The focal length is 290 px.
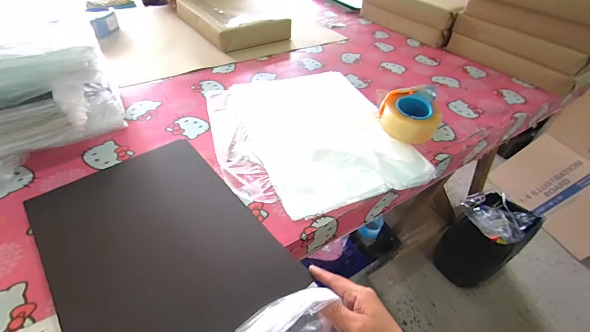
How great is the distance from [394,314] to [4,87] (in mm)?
1369

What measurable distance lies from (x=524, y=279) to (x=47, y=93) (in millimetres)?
1821

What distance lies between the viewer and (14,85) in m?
0.453

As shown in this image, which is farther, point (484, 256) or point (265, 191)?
point (484, 256)

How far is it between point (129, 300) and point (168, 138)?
1.111 ft

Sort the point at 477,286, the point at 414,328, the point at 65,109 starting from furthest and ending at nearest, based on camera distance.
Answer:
the point at 477,286, the point at 414,328, the point at 65,109

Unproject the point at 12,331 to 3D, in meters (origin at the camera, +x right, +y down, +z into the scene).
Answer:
(-0.333, 0.196, 0.343)

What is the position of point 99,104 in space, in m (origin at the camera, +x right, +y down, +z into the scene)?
(-0.376, -0.118, 0.561)

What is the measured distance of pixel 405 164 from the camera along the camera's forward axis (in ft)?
1.898

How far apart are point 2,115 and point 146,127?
0.726 feet

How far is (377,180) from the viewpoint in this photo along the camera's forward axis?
0.532 meters

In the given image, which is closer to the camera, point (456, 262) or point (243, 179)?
point (243, 179)

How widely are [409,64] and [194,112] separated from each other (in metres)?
0.680

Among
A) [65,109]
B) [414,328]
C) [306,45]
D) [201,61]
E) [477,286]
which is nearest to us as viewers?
[65,109]

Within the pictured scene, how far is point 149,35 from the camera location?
95.0cm

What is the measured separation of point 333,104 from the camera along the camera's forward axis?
71.7 cm

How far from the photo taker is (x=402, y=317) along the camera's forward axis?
118.9cm

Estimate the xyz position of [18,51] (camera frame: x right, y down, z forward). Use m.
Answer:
(-0.428, -0.178, 0.451)

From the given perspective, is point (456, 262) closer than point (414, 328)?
No

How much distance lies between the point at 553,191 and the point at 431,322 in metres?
1.042

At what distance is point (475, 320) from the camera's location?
121.6 centimetres

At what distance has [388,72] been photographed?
892mm

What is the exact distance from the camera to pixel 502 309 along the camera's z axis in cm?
123.5
